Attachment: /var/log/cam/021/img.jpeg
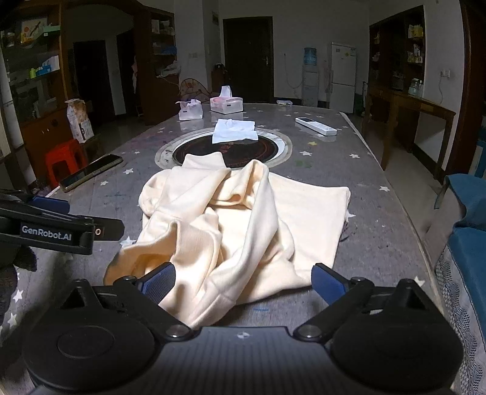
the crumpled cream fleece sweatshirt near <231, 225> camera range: 0.26 m.
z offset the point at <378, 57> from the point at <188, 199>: 2.67 m.
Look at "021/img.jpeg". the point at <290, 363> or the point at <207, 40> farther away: The point at <207, 40>.
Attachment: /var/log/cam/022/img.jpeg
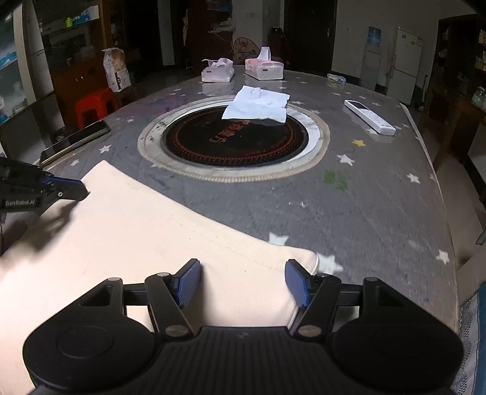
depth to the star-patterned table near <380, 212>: 0.21 m.
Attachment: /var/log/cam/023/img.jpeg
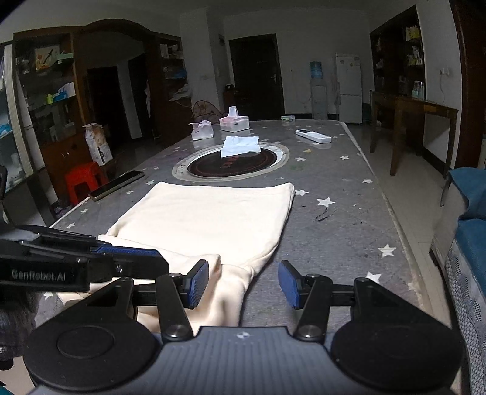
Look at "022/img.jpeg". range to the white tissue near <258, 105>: 0.41 m.
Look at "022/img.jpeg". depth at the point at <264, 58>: 0.58 m.
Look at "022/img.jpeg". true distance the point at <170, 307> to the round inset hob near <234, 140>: 0.29 m.
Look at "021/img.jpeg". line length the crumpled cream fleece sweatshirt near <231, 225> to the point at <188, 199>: 0.06 m.
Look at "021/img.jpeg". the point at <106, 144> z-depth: 2.90 m.
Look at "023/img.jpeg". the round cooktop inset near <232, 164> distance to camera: 0.56 m.
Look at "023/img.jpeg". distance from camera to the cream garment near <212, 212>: 0.35 m.
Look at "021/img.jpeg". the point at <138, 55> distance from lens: 2.75 m.
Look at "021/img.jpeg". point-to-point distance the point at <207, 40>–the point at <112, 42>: 2.14 m.
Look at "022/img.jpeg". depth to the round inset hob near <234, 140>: 0.32 m.
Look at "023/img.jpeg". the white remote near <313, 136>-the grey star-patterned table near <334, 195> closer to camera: The grey star-patterned table.
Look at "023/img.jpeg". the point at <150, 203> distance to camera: 0.40 m.
